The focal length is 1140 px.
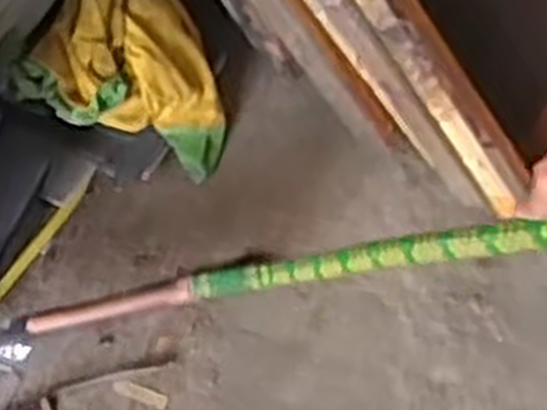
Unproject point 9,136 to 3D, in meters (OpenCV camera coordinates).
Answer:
(-0.291, -0.075, 1.235)

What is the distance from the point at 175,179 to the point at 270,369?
10.11 inches

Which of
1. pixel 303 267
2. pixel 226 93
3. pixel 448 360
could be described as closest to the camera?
pixel 303 267

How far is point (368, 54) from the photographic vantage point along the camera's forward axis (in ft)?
3.940

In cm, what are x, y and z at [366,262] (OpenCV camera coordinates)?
(6.2, 3.8, 77.0)

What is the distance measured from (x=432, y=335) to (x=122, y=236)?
1.176 feet

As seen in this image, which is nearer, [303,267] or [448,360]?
[303,267]

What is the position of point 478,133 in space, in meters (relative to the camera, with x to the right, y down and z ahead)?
(0.211, -0.074, 1.206)

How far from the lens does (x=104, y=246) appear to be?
4.169ft

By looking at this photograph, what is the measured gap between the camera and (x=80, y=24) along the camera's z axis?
1197mm

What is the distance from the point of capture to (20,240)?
4.128 ft

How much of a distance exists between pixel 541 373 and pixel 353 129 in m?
0.344

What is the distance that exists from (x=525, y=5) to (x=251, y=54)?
328 mm

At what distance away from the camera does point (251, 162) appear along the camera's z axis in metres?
1.353

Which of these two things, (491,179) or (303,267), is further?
(491,179)

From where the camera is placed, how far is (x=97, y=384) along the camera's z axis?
3.932 feet

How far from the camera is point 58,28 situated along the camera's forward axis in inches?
47.85

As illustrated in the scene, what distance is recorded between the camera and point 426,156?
51.40 inches

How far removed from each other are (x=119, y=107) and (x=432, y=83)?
1.086 feet

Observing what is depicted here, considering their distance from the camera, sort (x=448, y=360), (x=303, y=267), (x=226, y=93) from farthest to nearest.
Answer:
(x=226, y=93)
(x=448, y=360)
(x=303, y=267)

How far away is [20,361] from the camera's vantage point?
120.3 centimetres

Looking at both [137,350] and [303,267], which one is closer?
[303,267]

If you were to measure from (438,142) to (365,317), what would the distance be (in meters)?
0.206
